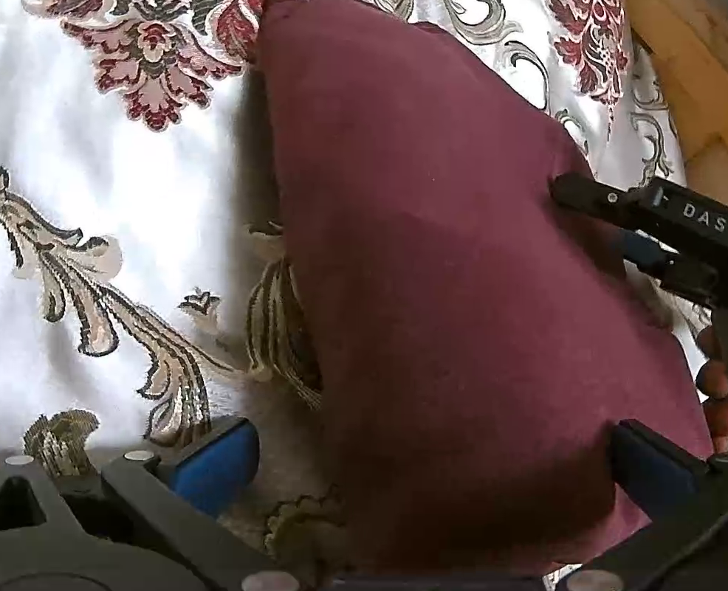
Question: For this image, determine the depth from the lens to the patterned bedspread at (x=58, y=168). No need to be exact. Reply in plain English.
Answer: Its depth is about 16 cm.

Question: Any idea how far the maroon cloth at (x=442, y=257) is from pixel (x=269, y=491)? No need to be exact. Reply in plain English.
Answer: They're about 9 cm apart.

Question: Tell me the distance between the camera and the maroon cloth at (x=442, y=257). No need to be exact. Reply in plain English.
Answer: The depth is 17 cm.

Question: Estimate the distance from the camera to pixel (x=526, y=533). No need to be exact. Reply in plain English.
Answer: It's about 13 cm away.

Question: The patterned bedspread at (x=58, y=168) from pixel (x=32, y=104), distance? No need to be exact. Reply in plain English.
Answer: Just about 3 cm.

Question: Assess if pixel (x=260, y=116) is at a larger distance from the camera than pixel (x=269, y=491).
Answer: yes

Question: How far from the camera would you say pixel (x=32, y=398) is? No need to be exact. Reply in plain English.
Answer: It's about 12 cm away.

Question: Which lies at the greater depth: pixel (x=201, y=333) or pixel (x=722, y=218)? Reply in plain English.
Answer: Pixel (x=722, y=218) is deeper.

